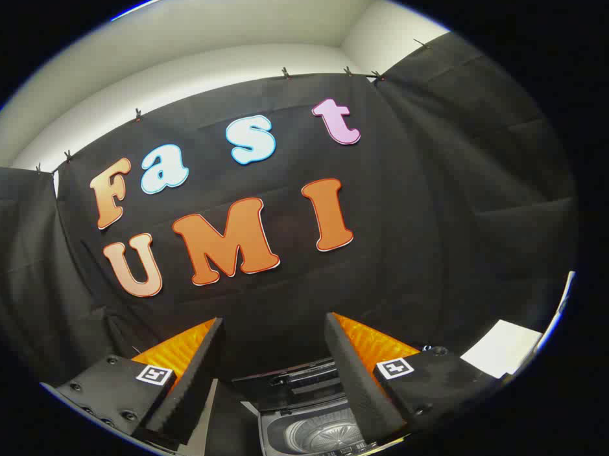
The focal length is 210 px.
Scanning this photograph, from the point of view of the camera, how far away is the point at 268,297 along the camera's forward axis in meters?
0.813

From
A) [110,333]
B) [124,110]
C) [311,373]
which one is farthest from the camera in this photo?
[124,110]

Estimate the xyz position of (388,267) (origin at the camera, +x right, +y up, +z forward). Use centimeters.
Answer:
(38.1, -19.5, 89.1)

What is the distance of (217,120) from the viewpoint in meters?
0.806

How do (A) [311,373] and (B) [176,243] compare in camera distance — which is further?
(B) [176,243]

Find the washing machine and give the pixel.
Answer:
[315, 431]

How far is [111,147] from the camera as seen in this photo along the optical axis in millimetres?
702

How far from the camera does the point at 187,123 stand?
2.564 feet

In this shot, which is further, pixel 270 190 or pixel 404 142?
pixel 404 142

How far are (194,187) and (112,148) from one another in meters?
0.637

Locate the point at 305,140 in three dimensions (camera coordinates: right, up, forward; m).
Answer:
(0.015, 0.440, 0.859)

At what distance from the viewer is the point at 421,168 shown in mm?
928

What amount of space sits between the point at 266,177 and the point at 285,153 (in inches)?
5.88

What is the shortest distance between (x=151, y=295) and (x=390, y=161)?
1324 millimetres

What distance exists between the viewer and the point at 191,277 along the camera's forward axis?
30.08 inches

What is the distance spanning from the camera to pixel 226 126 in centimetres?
81.0

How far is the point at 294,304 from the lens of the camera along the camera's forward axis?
2.721ft

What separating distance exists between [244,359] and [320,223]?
2.727 feet
